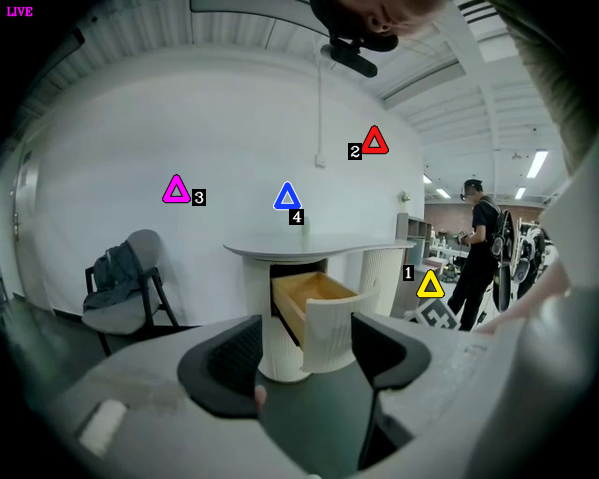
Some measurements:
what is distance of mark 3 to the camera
Roughly 625 mm from the viewpoint.
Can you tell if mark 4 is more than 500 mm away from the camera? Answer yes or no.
Yes.
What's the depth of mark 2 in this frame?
It's roughly 1105 mm from the lens.
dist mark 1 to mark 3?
My estimate is 2575 mm.
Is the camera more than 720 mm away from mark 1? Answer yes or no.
Yes.
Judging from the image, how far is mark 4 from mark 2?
I get 1077 mm.
